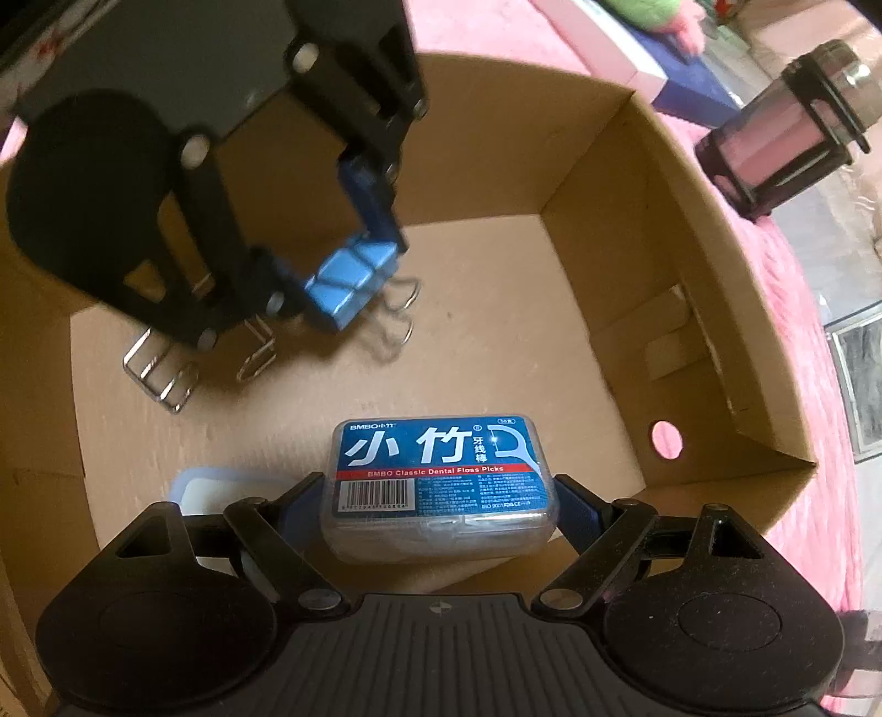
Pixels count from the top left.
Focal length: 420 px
Prompt: i need the depth for the box at (592, 299)
Response: ~8.9 inches

Prompt: Checking: how far is the blue label from my camera right now?
Response: ~4.9 inches

Prompt: Please tell me how long the blue label is.
Response: ~2.4 inches

